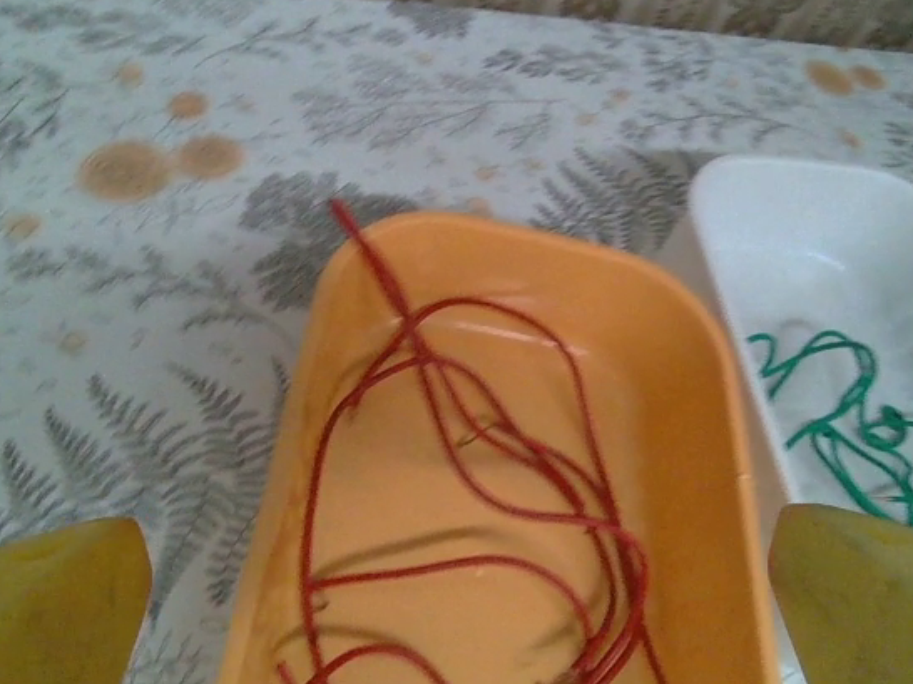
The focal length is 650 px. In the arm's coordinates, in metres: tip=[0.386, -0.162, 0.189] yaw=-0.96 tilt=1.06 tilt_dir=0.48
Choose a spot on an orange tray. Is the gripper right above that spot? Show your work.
Orange tray: pixel (494, 631)
Spot straight below the gripper: (349, 658)
Offset right in the picture ≈ 0.054 m
Offset up in the picture ≈ 0.011 m
Picture right, in the arm's axes = (cos(yaw), sin(yaw)) = (cos(-0.96), sin(-0.96)) = (0.574, -0.819)
Picture up, in the arm's axes = (-sin(yaw), cos(yaw)) = (0.819, 0.574)
Move = offset right * picture right + offset up * picture up = 0.054 * (0.574, -0.819) + 0.011 * (0.819, 0.574) = (0.040, -0.038) m
Goal = tip + move = (0.386, -0.162) + (0.040, -0.038) = (0.426, -0.200) m
Distance to move = sqrt(0.040^2 + (-0.038)^2) = 0.055 m
Lined up (within 0.02 m)? 0.055 >= 0.02, so no
